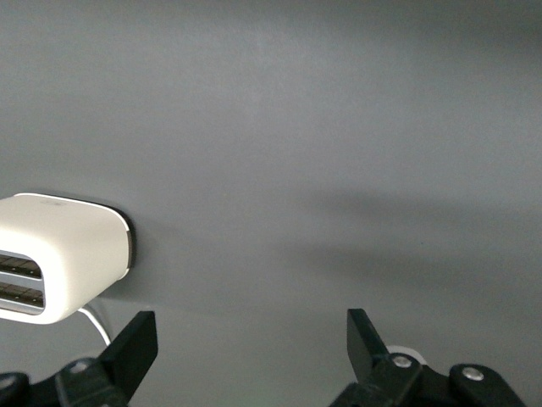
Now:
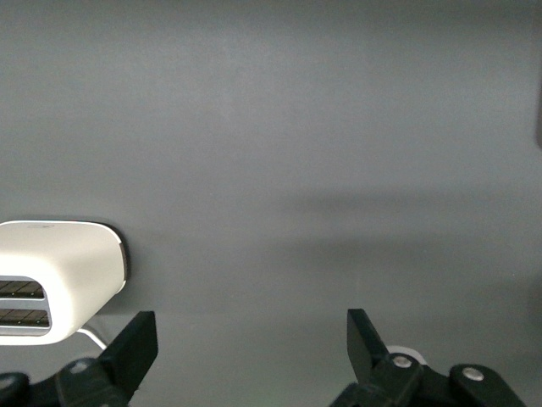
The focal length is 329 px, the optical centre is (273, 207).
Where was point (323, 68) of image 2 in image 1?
[362, 77]
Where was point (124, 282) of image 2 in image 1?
[128, 270]
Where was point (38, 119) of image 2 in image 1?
[63, 95]
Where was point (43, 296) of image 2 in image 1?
[40, 277]
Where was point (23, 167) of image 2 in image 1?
[44, 141]
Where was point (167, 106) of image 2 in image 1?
[191, 97]
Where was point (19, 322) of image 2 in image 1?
[16, 297]
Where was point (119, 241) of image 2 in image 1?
[127, 228]
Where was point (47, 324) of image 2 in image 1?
[42, 304]
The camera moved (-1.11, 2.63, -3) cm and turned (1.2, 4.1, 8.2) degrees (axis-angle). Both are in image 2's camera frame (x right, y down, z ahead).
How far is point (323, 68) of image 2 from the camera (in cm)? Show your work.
In image 1: (362, 77)
Lens distortion: small
Corrected for the turn = (362, 77) rotated by (-1.2, -4.1, -8.2) degrees = (318, 77)
Disparity in y = 77 − 68 = 9 px, too small to triangulate
Depth by eye ≈ 48.6 cm
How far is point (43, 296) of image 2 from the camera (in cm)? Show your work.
In image 1: (40, 277)
Lens distortion: small
Corrected for the turn = (40, 277) rotated by (-1.2, -4.1, -8.2) degrees = (15, 325)
Disparity in y = 325 − 296 = 29 px
Pixels from centre = 325 − 207 = 118 px
Depth = (focal length × move down − pixels from centre × move ahead) / disparity = (329 × 2.63 − 118 × (-3)) / 29 = (865.27 − (-354)) / 29 = 1219.27 / 29 = 42.0 cm
